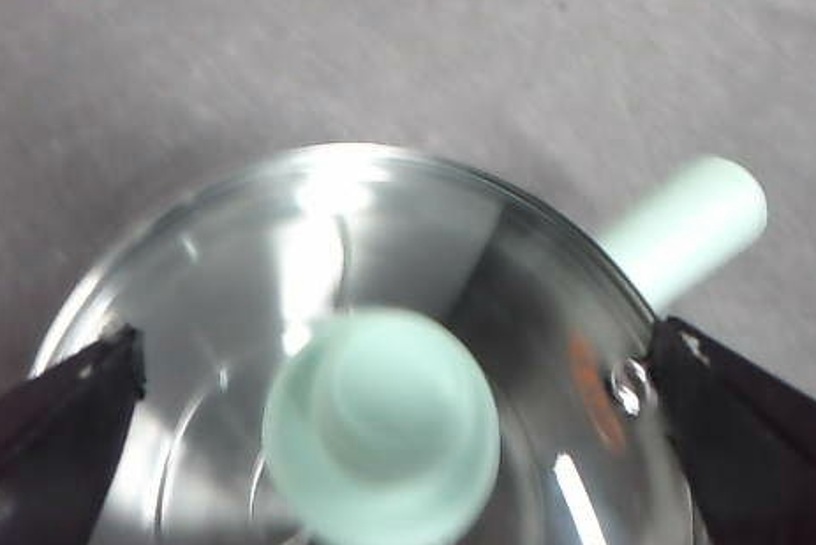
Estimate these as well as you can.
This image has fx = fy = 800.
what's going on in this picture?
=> two dark gripper jaws are over a shiny lidded pot with a mint green knob and handle, sitting on a grey surface.
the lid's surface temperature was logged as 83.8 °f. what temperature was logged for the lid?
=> the lid was logged at 83.8 °f.
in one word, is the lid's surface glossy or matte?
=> glossy
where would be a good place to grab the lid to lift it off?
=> by the round knob on top
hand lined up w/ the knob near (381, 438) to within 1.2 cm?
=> no
